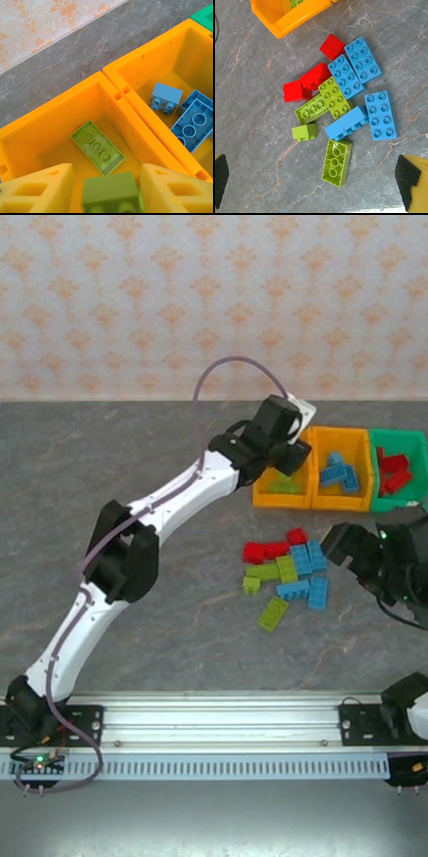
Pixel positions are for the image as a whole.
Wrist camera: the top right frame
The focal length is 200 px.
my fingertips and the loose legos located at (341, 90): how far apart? Around 0.215m, I'd say.
